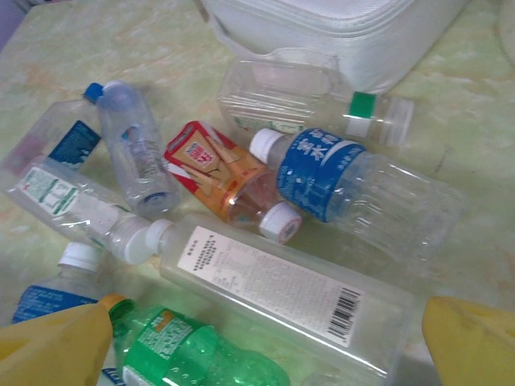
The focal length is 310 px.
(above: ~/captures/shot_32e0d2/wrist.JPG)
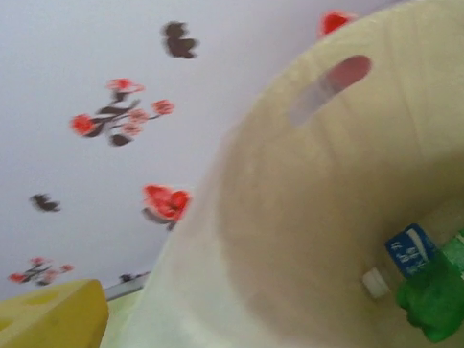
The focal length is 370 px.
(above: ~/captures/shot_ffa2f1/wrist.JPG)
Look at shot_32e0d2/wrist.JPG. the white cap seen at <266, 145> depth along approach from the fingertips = 7 in
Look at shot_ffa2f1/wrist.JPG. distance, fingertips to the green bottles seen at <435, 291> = 12 in
